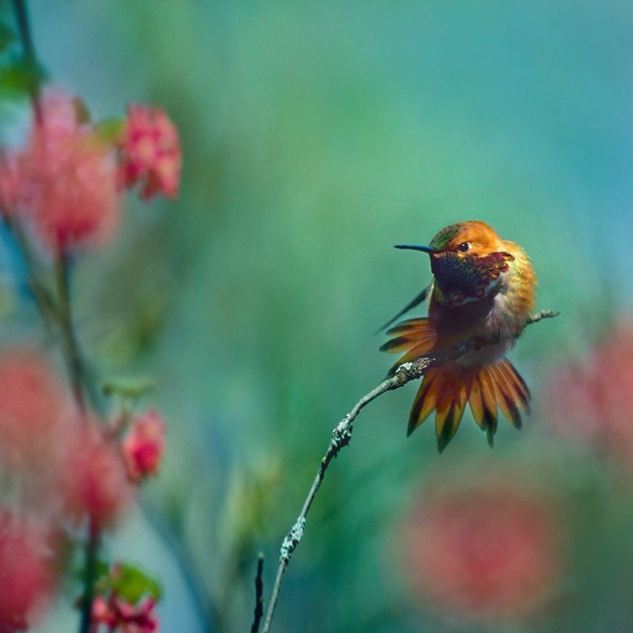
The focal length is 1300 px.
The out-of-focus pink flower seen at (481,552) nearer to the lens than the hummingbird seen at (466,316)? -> No
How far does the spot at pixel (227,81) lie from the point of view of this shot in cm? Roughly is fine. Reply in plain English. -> The spot at pixel (227,81) lies at roughly 46 centimetres from the camera.
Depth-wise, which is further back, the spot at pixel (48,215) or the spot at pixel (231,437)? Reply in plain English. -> For the spot at pixel (48,215) versus the spot at pixel (231,437), the deeper object is the spot at pixel (231,437).
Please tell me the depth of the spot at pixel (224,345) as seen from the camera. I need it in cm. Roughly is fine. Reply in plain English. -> The spot at pixel (224,345) lies at roughly 46 centimetres from the camera.
